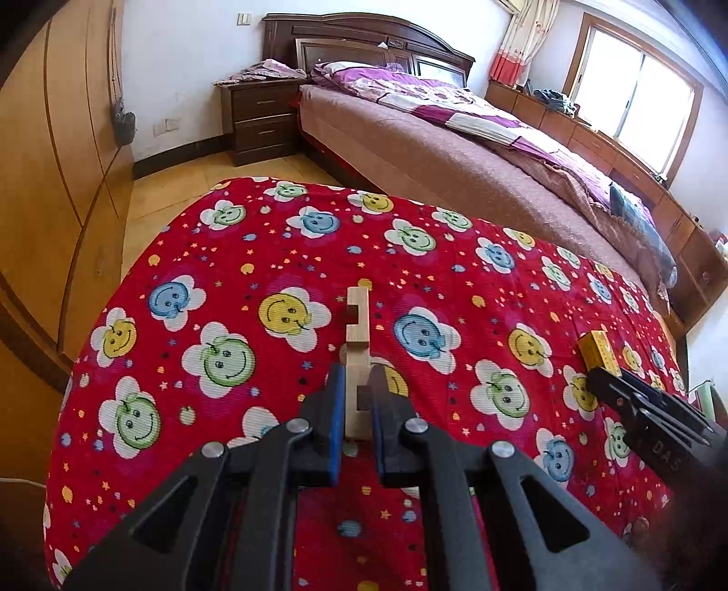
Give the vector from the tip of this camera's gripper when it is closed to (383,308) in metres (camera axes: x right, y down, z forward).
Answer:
(0.013, -0.030, 0.029)

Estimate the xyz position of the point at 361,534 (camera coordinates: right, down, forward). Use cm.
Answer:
(0.0, 9.4, 8.3)

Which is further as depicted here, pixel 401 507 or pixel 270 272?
pixel 270 272

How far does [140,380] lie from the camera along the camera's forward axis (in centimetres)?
10.5

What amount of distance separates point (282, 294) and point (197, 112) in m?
1.874

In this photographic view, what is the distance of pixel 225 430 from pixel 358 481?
2.39 inches

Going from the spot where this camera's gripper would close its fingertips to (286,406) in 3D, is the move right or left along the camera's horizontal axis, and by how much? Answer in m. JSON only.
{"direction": "left", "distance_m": 0.033}

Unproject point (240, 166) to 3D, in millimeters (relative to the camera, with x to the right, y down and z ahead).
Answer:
(-713, -792, 1408)

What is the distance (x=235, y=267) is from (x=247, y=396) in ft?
0.279

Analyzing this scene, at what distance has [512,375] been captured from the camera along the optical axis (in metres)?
0.141

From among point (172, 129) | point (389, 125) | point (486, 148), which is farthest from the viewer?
point (172, 129)

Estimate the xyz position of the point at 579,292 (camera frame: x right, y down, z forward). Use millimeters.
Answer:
(206, -8, 206)

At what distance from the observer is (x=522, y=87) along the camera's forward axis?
2.125m

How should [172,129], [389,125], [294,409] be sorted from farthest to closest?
1. [172,129]
2. [389,125]
3. [294,409]

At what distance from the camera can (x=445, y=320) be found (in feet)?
0.526

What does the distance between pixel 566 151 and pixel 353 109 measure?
1458mm

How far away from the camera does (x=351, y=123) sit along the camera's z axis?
1.063 metres

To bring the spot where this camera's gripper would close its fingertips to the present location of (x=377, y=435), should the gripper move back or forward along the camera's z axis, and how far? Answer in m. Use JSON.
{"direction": "back", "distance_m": 0.051}

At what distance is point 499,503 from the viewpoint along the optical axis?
5.0 cm

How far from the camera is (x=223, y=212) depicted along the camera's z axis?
0.651 feet

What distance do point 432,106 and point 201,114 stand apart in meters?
1.383

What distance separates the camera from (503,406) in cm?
12.8

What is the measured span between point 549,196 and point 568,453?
31.60 inches

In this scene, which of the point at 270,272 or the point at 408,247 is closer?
the point at 270,272

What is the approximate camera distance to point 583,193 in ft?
1.922

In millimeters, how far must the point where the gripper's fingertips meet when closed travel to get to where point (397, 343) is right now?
28

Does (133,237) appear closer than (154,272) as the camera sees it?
No
